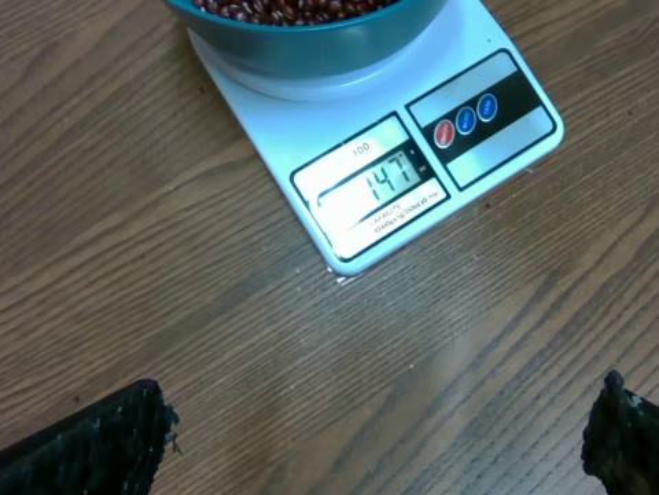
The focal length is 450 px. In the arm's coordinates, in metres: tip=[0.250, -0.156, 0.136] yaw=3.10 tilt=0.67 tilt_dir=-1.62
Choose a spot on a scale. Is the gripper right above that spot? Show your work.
Scale: at (389, 139)
Spot straight below the gripper: (381, 370)
Gap right in the picture ≈ 0.003 m
Gap up in the picture ≈ 0.120 m
Picture right, in the arm's axes = (cos(yaw), sin(yaw)) = (cos(3.10), sin(3.10)) = (-0.999, 0.042)
Picture up, in the arm's axes = (-sin(yaw), cos(yaw)) = (-0.042, -0.999)
Move = gap right · picture right + gap up · picture up = 0.003 · (-0.999, 0.042) + 0.120 · (-0.042, -0.999) = (-0.008, -0.120) m
New position = tip + move = (0.250, -0.156) + (-0.008, -0.120) = (0.242, -0.276) m
Length of the move = √((-0.008)² + (-0.120)²) = 0.120 m
Lined up (within 0.02 m)? 0.120 ≥ 0.02, so no
